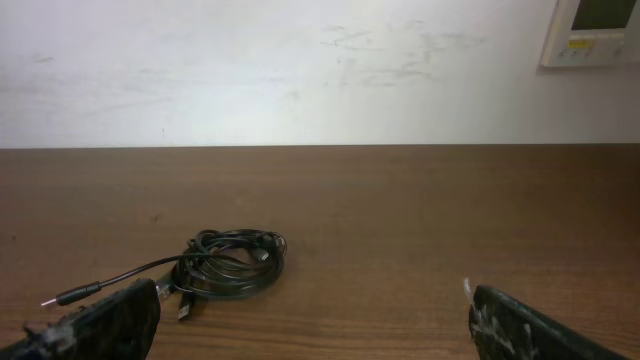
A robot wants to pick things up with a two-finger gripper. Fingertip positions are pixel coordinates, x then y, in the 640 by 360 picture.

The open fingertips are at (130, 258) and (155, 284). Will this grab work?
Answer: No

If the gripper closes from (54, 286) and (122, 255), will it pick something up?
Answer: No

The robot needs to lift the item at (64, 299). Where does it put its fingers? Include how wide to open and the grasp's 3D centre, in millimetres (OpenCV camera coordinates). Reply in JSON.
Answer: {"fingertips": [[33, 317], [132, 282]], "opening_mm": 82, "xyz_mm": [-223, 115, 310]}

